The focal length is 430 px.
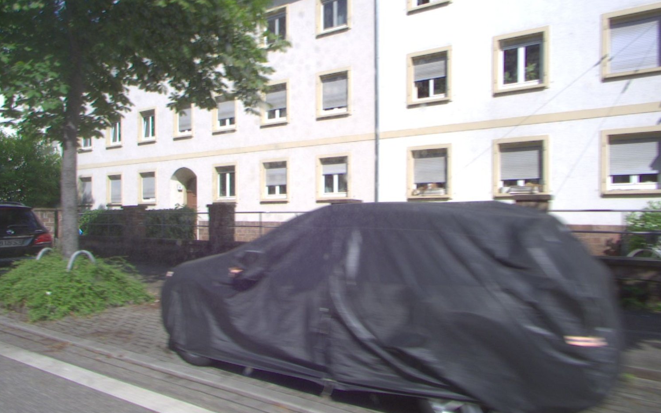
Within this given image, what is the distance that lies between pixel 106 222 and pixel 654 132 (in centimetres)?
1588

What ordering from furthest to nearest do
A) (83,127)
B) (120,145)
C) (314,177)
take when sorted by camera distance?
(120,145)
(314,177)
(83,127)

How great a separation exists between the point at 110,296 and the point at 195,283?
3.64 m

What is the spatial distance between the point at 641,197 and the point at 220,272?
1185 cm

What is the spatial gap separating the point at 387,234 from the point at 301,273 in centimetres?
82

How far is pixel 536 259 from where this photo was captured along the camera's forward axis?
9.51 feet

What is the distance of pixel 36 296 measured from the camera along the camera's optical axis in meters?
6.44

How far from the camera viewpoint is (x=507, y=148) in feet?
43.8

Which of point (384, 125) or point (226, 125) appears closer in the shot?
point (384, 125)

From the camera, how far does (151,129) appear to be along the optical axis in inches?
852

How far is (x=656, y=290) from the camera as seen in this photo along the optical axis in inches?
252

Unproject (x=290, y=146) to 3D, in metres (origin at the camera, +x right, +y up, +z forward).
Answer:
(-1.58, 2.27, 17.12)

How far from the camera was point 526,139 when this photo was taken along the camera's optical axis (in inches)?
509

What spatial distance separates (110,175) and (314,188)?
13.3m

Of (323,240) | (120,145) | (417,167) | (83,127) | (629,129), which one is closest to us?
(323,240)

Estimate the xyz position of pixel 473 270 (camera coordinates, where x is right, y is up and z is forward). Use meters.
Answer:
(1.00, -0.43, 3.07)

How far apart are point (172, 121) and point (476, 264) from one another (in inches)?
788

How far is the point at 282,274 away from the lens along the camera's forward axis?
12.8ft

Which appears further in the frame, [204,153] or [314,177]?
[204,153]

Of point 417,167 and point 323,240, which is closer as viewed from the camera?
point 323,240

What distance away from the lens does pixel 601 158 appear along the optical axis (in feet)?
39.5

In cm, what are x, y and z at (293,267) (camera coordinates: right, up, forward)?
(-34, -53, 386)

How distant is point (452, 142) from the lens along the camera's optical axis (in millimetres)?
13986
